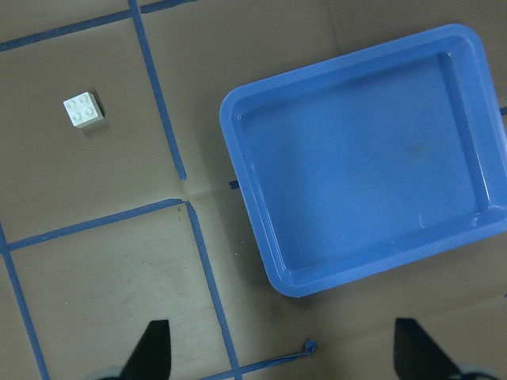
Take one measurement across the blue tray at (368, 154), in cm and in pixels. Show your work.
True span ≈ 26.5 cm
Edge pixels: (342, 56), (406, 262)
Apparent span = √((406 - 342)² + (262 - 56)²) = 216 px
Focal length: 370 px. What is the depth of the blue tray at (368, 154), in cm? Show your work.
Distance = focal length · true span / apparent span = 370 · 26.5 / 216 = 45.4 cm
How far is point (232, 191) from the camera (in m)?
0.472
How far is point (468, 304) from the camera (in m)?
0.493
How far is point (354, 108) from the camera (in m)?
0.472
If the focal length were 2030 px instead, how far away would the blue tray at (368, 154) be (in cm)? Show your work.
Distance = focal length · true span / apparent span = 2030 · 26.5 / 216 = 249.1 cm
